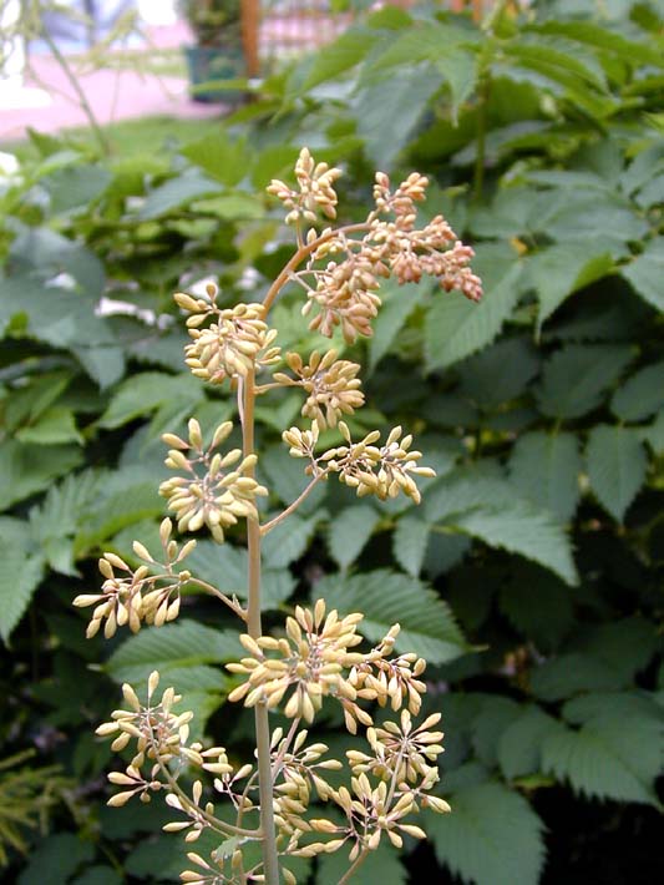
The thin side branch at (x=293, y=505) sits 50.5 centimeters from the camera.
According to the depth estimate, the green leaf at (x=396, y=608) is 75.9 centimeters from the camera.
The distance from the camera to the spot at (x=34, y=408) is 88.7 centimeters.
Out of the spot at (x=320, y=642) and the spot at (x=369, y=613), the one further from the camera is the spot at (x=369, y=613).
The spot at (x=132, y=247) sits 106.2 centimeters from the camera.
